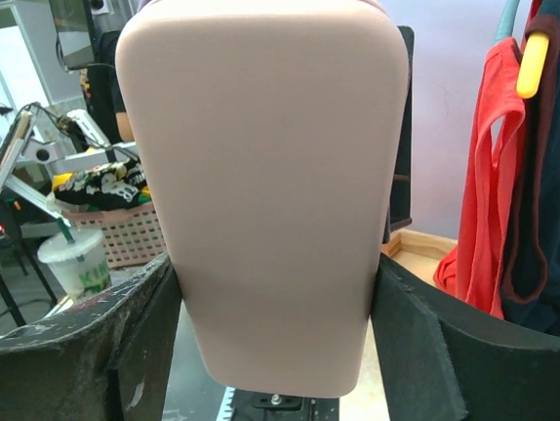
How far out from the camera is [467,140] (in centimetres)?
71.7

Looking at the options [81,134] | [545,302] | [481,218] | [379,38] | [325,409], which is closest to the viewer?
[379,38]

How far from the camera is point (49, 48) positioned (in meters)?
3.027

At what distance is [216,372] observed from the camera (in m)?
0.164

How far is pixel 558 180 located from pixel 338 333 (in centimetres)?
37.1

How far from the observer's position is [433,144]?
2.423ft

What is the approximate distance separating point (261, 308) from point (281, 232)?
0.116ft

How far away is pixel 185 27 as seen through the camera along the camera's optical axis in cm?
8.6

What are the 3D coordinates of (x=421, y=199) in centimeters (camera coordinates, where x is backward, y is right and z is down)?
(-79.5, 29.9, -2.3)

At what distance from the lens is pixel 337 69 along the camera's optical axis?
0.087 meters

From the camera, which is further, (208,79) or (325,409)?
(325,409)

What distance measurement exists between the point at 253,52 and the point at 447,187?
0.762 m

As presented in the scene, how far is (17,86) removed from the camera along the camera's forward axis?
3.221m

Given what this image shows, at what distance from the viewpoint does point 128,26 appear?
0.090 metres

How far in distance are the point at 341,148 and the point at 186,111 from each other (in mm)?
41

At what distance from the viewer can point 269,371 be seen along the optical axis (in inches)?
6.22

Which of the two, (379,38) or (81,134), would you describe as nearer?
(379,38)

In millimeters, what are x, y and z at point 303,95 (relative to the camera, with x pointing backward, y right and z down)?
(-91, 6, -28)

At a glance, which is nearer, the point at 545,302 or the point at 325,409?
the point at 545,302

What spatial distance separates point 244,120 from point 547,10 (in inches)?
13.59

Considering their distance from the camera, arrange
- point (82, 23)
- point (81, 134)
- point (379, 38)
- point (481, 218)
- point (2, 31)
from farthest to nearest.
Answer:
point (2, 31) → point (81, 134) → point (82, 23) → point (481, 218) → point (379, 38)

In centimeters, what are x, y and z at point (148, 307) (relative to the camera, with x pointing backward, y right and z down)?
(-10.7, -3.7, 2.7)
